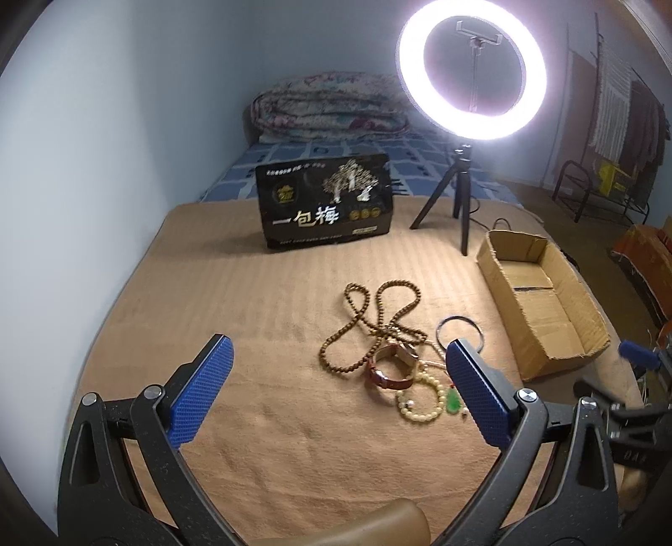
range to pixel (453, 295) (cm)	37
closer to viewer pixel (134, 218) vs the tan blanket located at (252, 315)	tan blanket located at (252, 315)
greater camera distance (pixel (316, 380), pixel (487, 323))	pixel (487, 323)
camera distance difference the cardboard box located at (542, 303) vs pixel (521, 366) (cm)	8
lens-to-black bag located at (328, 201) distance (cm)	44
